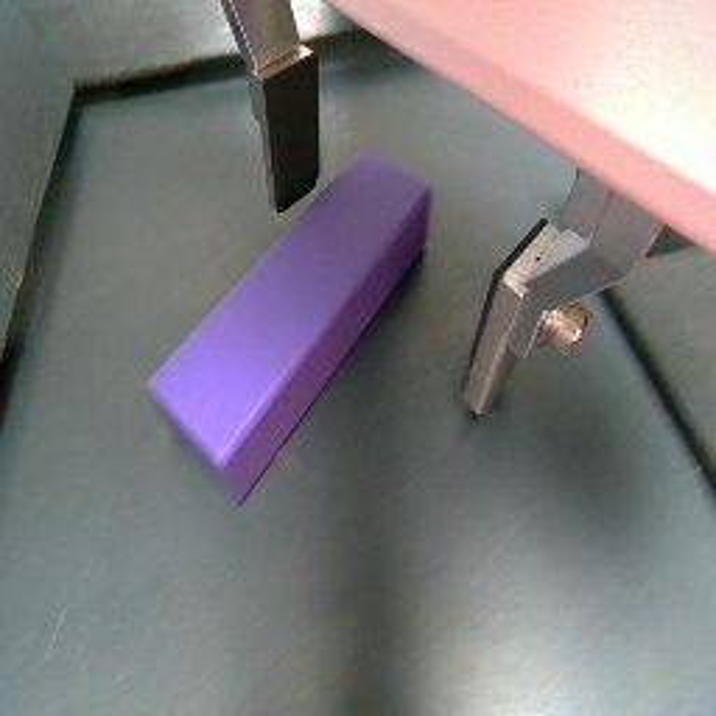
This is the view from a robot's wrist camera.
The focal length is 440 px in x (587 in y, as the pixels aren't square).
Question: Using depth, how far is the spot at column 281, row 549 from the spot at column 337, row 437?
A: 1.6cm
B: 0.5cm
C: 3.0cm
D: 0.9cm
Answer: C: 3.0cm

Question: Using depth, how far is the spot at column 118, row 479 from the spot at column 158, row 314?
A: 8.6cm
B: 4.9cm
Answer: B: 4.9cm

Question: Using depth, how far is the spot at column 60, row 149 from the spot at column 541, row 404?
A: 34.1cm
B: 22.9cm
C: 50.5cm
Answer: B: 22.9cm

Question: I want the one farther from the camera, the spot at column 60, row 149 or the spot at column 337, row 437.
A: the spot at column 337, row 437
B: the spot at column 60, row 149
Answer: B: the spot at column 60, row 149

Question: Depth to the spot at column 118, row 479, please.
A: 7.0cm
B: 12.9cm
C: 23.7cm
D: 3.8cm
Answer: B: 12.9cm

